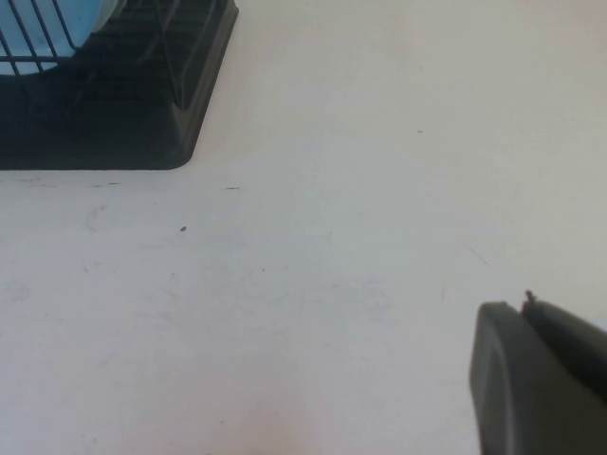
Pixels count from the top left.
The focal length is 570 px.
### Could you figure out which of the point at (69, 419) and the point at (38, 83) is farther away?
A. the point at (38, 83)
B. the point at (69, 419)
A

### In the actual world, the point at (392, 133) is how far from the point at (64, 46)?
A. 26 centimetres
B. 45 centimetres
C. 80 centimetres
A

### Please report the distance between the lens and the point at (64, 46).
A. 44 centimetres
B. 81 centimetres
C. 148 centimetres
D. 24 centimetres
A

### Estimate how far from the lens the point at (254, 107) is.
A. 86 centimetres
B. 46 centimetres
B

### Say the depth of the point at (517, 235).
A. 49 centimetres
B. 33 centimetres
B

